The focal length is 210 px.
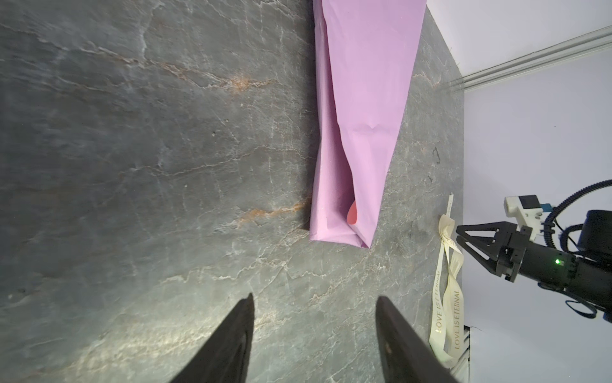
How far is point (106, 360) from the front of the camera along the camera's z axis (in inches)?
4.62

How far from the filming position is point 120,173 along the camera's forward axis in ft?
0.405

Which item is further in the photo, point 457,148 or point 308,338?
point 457,148

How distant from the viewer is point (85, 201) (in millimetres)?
114

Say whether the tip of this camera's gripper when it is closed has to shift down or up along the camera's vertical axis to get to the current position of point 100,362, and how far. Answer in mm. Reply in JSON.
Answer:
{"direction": "down", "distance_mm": 37}

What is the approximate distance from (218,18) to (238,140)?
0.281 ft

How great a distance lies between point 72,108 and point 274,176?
126 millimetres

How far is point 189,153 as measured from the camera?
14.7cm

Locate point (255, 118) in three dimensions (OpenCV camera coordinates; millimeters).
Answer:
(-46, -55, 181)

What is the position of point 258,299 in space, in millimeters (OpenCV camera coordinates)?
(-43, 86, 179)

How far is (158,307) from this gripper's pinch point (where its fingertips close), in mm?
103

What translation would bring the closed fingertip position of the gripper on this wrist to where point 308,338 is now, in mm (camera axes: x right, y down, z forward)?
(-1, 88, 119)

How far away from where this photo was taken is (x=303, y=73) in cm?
21.8

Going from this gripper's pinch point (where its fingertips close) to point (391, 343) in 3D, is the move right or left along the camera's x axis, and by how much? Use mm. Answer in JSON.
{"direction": "right", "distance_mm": 27}

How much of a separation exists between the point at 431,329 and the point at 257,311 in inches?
15.56

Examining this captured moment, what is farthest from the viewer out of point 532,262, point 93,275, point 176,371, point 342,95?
point 532,262

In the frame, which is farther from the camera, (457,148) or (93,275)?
(457,148)

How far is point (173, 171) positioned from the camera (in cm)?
14.1

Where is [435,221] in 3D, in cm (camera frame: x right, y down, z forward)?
(26.7, 6.5, 46.0)

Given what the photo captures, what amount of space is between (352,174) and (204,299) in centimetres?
15.7

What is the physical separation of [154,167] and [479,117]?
0.870 metres

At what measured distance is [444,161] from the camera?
1.680ft

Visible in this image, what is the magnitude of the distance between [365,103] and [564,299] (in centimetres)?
71.0

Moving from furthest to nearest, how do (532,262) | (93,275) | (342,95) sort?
(532,262)
(342,95)
(93,275)

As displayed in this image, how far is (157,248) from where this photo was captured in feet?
0.439

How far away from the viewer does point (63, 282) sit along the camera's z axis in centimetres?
10.8

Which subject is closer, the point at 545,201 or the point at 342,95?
the point at 342,95
